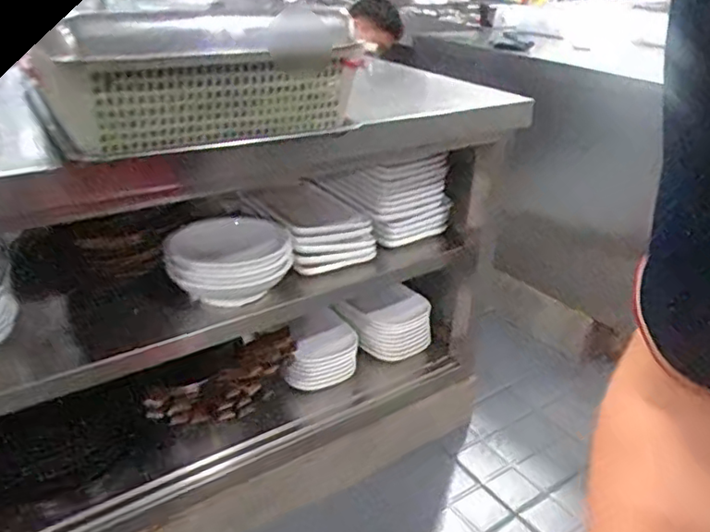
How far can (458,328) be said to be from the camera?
150.7 cm

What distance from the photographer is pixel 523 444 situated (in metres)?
1.551

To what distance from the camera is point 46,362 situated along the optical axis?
100.8 cm

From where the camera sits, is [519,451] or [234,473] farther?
[519,451]

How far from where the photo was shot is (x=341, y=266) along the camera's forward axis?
4.167 feet

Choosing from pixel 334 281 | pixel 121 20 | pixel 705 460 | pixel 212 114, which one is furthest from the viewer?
pixel 334 281

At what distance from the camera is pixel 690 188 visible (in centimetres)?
29.6

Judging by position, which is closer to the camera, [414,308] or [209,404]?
[209,404]

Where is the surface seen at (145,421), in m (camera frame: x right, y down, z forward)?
(-0.384, 0.285, 1.125)

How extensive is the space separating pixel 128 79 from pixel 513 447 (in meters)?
1.257

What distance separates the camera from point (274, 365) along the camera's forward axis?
1245 mm

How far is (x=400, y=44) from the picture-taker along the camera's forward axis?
105.90 inches

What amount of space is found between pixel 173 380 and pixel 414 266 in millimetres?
572

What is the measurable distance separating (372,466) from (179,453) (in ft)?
1.477

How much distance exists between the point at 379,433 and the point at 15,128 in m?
1.003

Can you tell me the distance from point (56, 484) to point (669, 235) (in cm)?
109.1

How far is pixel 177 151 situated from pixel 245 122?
10.2 cm

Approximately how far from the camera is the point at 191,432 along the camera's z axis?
3.909 ft

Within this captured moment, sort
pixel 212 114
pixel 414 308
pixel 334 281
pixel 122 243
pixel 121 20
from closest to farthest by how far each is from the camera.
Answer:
pixel 121 20
pixel 212 114
pixel 122 243
pixel 334 281
pixel 414 308

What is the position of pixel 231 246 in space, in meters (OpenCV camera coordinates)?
(-0.247, -0.040, 1.230)

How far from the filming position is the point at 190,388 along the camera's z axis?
121.3cm

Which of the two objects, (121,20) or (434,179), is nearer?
(121,20)

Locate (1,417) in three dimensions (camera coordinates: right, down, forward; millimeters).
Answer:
(-546, 233, 948)
